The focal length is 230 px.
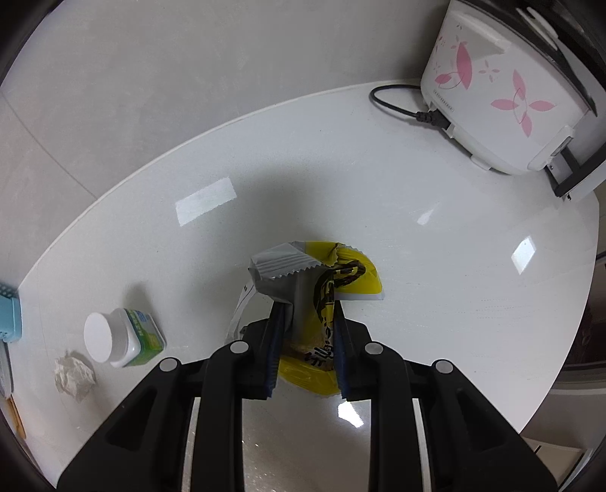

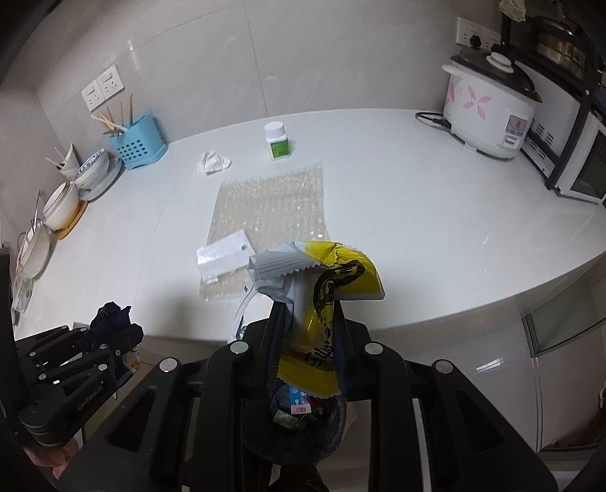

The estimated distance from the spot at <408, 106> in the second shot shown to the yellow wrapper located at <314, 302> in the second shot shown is 655 millimeters.
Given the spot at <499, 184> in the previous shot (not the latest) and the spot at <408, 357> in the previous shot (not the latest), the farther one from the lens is the spot at <499, 184> in the previous shot (not the latest).
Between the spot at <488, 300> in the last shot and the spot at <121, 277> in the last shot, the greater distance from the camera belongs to the spot at <121, 277> in the last shot.
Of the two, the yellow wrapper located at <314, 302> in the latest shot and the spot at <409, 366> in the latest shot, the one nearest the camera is the spot at <409, 366> in the latest shot.
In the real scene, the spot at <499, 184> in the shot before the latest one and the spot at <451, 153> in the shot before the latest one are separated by 90 millimeters, point to point.
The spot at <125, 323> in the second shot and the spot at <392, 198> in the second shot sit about 377 millimeters from each other.
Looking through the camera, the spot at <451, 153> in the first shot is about 251 millimeters away.
